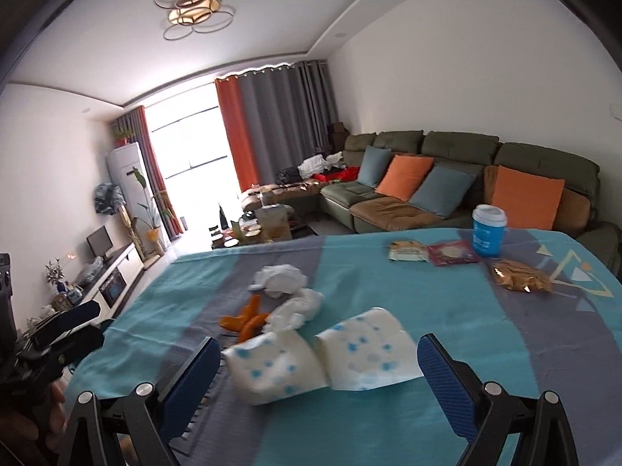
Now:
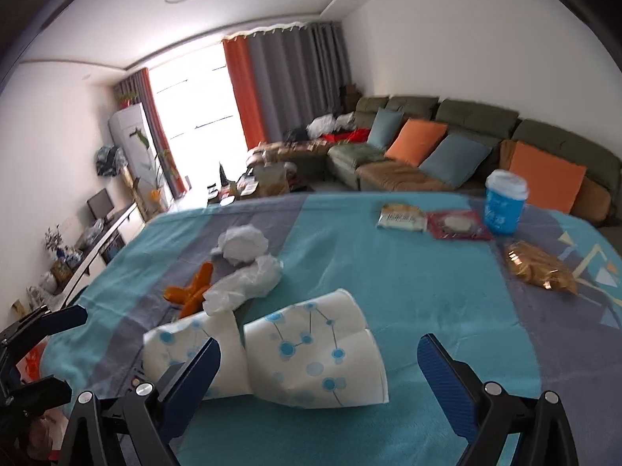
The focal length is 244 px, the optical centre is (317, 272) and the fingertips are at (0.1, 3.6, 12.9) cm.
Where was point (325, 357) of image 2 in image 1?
[379, 349]
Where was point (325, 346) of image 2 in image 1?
[377, 343]
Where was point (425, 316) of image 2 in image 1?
[437, 320]
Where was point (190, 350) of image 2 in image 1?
[267, 361]
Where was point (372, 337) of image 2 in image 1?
[407, 334]
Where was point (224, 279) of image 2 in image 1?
[282, 306]
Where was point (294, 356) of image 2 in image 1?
[358, 352]
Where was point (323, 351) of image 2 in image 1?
[377, 346]
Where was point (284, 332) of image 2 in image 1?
[348, 337]
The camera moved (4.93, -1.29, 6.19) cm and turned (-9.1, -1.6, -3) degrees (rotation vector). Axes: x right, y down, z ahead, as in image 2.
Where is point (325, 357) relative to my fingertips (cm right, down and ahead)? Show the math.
Same point in image 1: (379, 349)
Lens distortion: small
Without the rotation = (379, 349) rotated by (9.1, 1.6, 3) degrees = (381, 312)
Disparity in x = 381 − 325 = 56 px
Pixels from centre = 381 − 317 = 64 px
Depth = (focal length × move right − pixels from centre × move ahead) / disparity = (244 × 4.93 − 64 × 6.19) / 56 = (1202.92 − 396.16) / 56 = 806.76 / 56 = 14.4 cm
Right of the camera ≈ 0.5 cm
Down from the camera ≈ 5.2 cm
From the fingertips = (right, down, depth) − fingertips = (0.5, 5.2, 14.4) − (0.1, 3.6, 12.9) = (0.4, 1.6, 1.5) cm
Between the fingers? no
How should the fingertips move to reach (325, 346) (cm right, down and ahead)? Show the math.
Same point in image 1: (377, 343)
Lens distortion: too large to triangulate
Estimated depth ≈ 13.9 cm
Right of the camera ≈ 0.4 cm
Down from the camera ≈ 4.4 cm
From the fingertips = (right, down, depth) − fingertips = (0.4, 4.4, 13.9) − (0.1, 3.6, 12.9) = (0.3, 0.8, 1.0) cm
Between the fingers? maybe
